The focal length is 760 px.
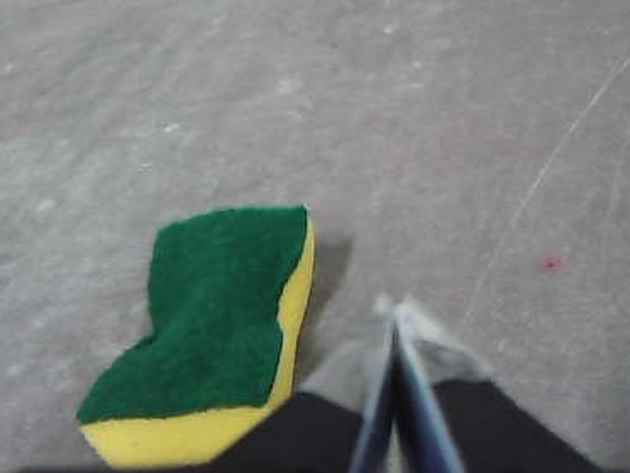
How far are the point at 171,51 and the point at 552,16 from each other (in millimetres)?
287

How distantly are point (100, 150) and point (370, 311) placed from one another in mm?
253

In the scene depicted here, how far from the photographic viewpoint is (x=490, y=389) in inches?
3.80

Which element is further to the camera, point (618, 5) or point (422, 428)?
point (618, 5)

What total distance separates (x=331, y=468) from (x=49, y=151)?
466 mm

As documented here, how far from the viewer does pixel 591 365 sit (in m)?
0.26

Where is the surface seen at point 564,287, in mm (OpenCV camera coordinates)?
(95, 20, 286)

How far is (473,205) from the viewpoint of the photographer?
1.112 ft

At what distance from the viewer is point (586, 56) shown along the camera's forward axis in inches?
16.09

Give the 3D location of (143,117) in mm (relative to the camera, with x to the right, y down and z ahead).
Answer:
(-112, -78, 509)

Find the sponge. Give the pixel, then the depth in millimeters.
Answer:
(205,331), 277 millimeters

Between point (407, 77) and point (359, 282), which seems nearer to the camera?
point (359, 282)

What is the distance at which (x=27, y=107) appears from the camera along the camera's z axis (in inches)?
22.65

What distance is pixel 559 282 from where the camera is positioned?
0.948 feet

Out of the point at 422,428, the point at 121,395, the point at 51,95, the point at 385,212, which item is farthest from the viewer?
the point at 51,95

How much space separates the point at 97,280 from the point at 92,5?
17.23 inches

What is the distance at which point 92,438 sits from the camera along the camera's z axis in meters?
0.27

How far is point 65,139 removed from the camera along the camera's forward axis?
51.5 cm
